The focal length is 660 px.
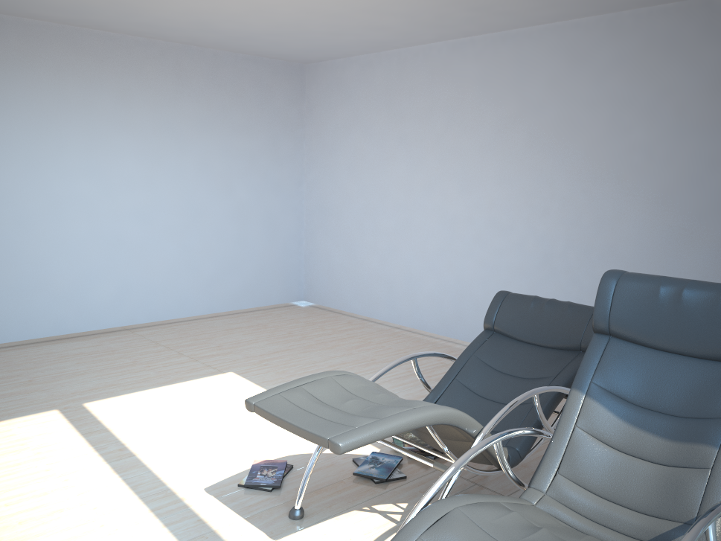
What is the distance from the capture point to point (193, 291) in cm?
726

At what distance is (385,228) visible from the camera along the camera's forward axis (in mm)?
7164

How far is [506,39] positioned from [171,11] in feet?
9.51

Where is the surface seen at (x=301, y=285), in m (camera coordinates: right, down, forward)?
(-0.74, 0.19, 8.29)

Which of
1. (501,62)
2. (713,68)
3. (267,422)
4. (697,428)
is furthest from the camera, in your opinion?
(501,62)

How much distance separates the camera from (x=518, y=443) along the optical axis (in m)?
3.17

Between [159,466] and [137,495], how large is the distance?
0.33m

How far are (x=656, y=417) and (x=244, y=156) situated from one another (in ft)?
19.1

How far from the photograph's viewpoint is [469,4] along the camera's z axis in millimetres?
4984

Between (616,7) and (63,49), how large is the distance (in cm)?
478

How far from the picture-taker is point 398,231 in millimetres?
7031

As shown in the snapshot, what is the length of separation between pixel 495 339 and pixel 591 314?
1.89 feet

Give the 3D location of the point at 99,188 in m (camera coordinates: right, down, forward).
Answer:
(-2.55, -0.80, 6.41)

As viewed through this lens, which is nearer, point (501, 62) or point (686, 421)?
point (686, 421)

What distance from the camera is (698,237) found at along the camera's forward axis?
4.84 m

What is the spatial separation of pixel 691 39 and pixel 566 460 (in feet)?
11.7

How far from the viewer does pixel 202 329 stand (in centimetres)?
688

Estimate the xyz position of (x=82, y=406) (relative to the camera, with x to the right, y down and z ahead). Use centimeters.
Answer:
(-193, 94, 457)

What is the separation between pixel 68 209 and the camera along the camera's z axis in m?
6.23

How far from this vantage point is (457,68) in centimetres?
630

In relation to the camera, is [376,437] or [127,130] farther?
[127,130]

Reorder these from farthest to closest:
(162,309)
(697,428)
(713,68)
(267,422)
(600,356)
(162,309), (713,68), (267,422), (600,356), (697,428)

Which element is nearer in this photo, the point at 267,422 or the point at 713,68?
the point at 267,422
